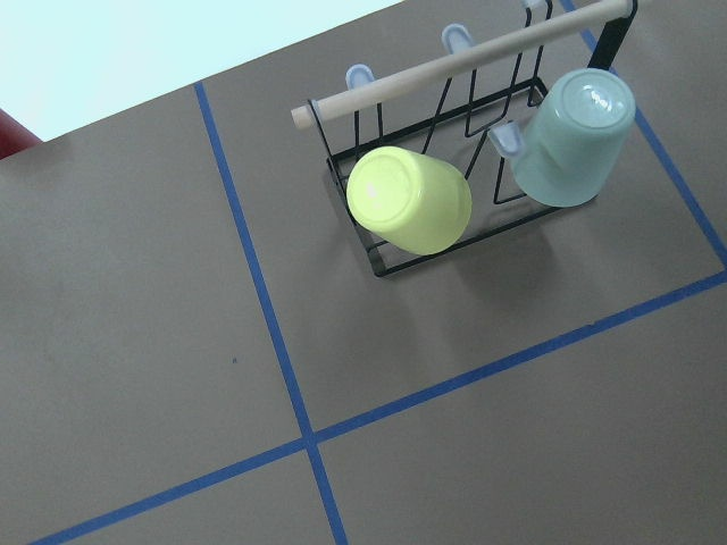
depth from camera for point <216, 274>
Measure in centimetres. Around 52.1 cm
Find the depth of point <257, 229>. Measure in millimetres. Around 529 mm
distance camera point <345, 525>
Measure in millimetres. Around 444 mm
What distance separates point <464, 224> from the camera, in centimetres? Around 40.6 cm
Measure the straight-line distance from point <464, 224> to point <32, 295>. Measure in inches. Around 17.3 in
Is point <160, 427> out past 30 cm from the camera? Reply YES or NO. YES
